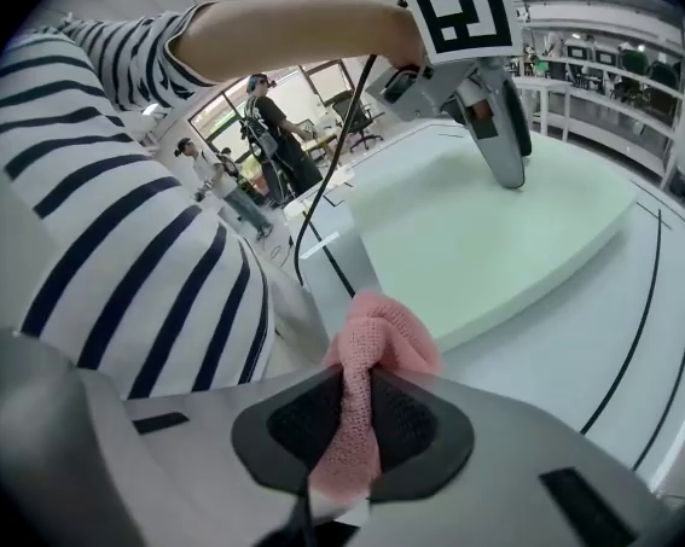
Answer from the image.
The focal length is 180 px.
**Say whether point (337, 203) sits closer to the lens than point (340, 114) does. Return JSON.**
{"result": true}

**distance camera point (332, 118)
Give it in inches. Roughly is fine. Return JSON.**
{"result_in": 125}

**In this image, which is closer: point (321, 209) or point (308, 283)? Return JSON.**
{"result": "point (308, 283)"}

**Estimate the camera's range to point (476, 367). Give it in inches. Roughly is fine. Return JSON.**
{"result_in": 5}

